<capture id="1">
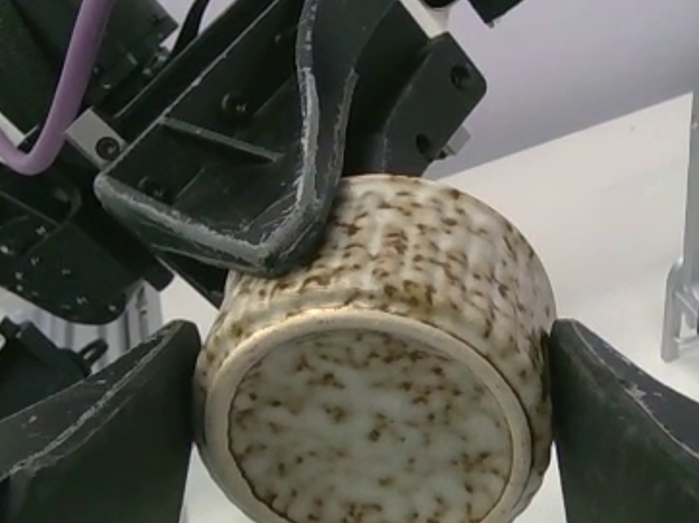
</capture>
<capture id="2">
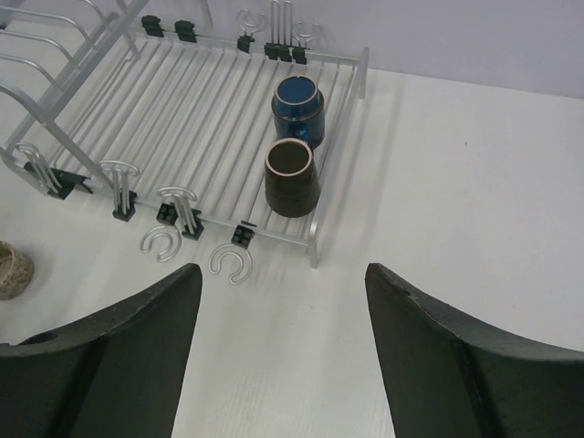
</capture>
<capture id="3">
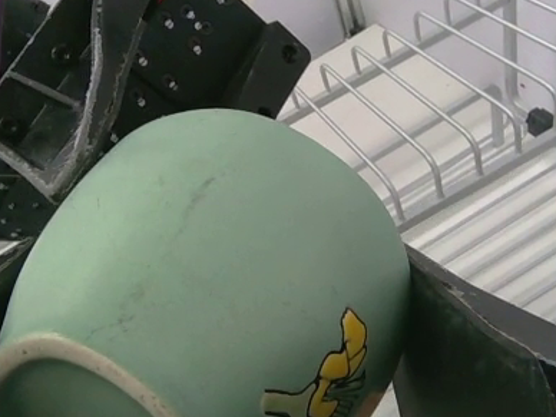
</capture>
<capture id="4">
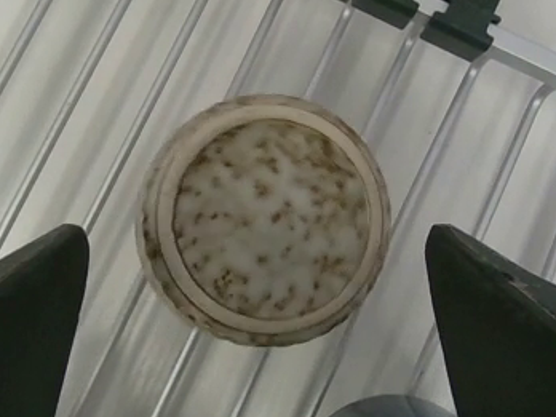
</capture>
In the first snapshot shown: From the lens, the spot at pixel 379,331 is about 11.6 cm away.
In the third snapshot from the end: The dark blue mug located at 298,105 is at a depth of 40.7 cm.
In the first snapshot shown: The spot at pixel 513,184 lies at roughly 73.2 cm from the camera.
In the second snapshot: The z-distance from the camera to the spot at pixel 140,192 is 51.6 cm.
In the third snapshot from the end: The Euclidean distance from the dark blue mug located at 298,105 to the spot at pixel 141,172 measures 26.6 cm.
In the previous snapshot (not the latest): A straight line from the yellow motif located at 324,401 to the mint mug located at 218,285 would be 2.7 cm long.
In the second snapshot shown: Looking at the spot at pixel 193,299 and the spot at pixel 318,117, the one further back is the spot at pixel 318,117.
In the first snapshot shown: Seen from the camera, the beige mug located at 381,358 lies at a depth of 12.3 cm.
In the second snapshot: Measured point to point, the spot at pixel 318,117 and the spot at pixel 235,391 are 32.9 cm apart.
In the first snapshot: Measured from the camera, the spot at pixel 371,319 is 11.4 cm away.
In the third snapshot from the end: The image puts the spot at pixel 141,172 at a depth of 52.8 cm.
